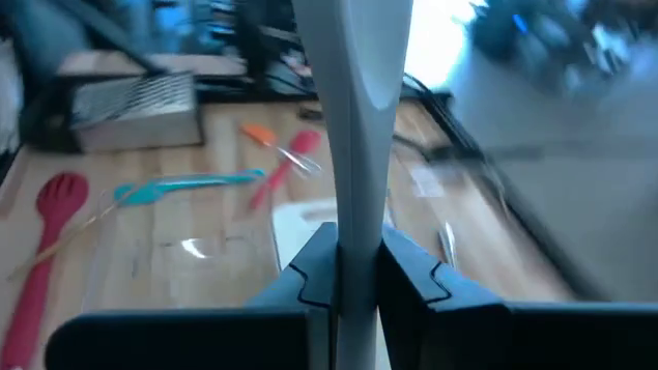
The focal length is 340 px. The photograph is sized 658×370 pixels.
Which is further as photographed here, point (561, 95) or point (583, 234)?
point (561, 95)

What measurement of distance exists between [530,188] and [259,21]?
2.002 meters

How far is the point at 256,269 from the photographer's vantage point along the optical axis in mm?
417

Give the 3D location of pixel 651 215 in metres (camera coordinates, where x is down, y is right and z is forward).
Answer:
(0.182, 1.949, 2.031)

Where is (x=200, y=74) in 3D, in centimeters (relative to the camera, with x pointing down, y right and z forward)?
(-21.8, -25.3, 65.7)

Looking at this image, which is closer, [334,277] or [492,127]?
[334,277]

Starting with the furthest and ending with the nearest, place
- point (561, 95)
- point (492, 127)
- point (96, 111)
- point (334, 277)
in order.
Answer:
1. point (561, 95)
2. point (492, 127)
3. point (96, 111)
4. point (334, 277)

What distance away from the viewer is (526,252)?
0.513 metres

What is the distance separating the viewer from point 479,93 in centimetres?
274.9

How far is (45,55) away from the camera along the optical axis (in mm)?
523

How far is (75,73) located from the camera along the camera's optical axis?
1.880 ft

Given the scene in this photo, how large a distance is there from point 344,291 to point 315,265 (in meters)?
0.022

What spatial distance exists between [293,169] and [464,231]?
28.5cm

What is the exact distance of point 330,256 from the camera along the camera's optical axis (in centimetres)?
7.9

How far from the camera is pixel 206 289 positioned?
388 millimetres

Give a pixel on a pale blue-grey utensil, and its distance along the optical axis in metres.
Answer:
(351,112), 0.079 metres

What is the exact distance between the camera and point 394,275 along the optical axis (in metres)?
0.080

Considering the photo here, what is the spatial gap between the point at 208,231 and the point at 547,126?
2.848 meters
